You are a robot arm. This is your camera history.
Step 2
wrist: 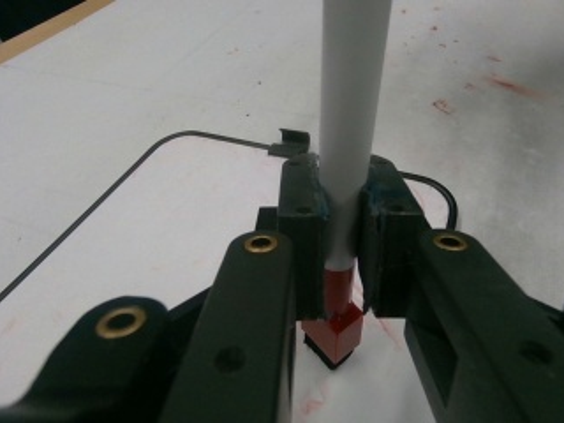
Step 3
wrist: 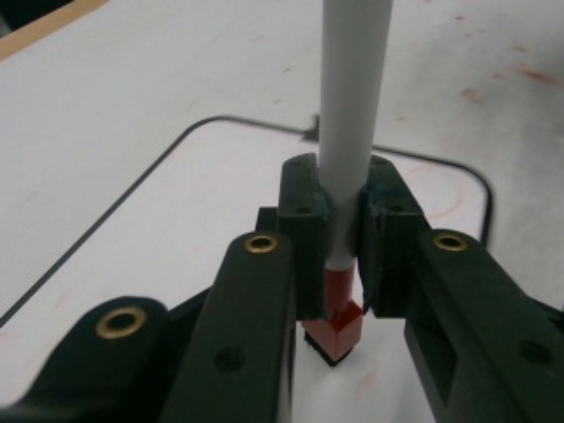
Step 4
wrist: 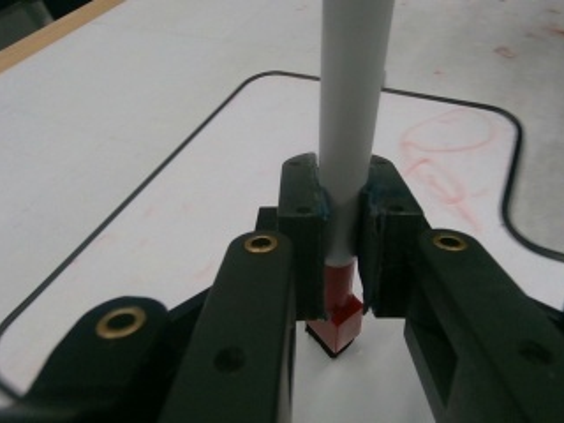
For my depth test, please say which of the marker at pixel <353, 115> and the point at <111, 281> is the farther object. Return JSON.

{"value": "point at <111, 281>"}

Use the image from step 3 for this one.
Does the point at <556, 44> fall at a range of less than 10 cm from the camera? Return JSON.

{"value": false}

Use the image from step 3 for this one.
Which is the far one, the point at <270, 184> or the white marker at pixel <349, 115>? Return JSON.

{"value": "point at <270, 184>"}

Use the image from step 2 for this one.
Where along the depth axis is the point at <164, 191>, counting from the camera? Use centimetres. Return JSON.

{"value_cm": 19.2}

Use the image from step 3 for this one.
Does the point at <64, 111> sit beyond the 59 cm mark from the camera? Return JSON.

{"value": false}

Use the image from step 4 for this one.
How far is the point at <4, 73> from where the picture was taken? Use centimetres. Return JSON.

{"value_cm": 31.5}

